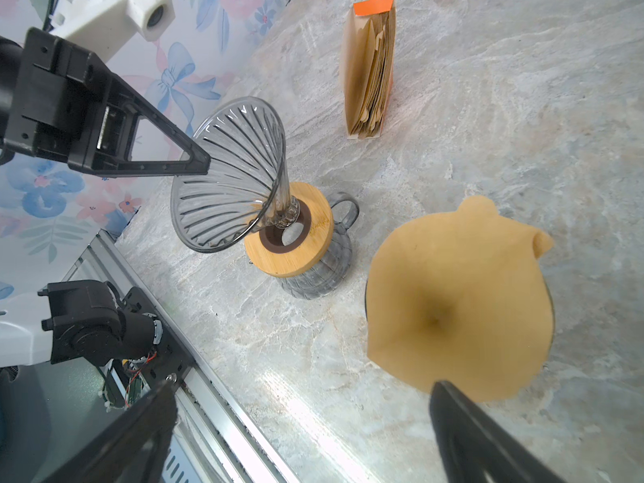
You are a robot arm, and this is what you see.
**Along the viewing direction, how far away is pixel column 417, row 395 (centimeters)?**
Its depth is about 29 centimeters.

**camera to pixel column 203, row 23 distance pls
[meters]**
It's about 0.58 meters away.

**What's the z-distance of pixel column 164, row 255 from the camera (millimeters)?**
481 millimeters.

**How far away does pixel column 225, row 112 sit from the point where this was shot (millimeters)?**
207 millimeters, roughly.

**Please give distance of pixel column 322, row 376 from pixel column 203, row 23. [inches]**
About 28 inches apart.

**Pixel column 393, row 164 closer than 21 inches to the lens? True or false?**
True.

